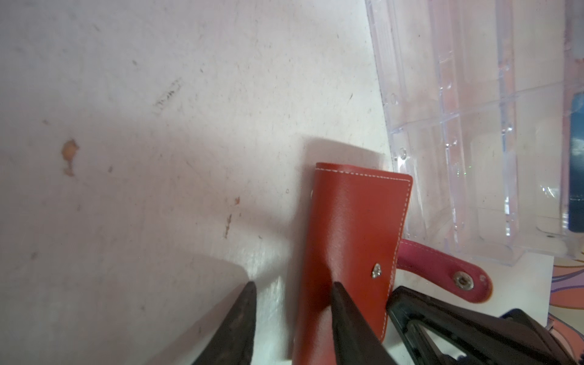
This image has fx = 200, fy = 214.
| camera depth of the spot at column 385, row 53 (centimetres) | 13.4 |
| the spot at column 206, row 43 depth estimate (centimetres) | 8.2 |
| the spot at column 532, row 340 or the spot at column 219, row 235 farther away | spot at column 532, row 340 |
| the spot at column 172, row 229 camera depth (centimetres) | 8.0 |
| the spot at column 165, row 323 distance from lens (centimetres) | 8.1 |
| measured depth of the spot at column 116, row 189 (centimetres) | 7.1 |
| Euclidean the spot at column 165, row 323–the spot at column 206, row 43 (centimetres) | 10.6 |
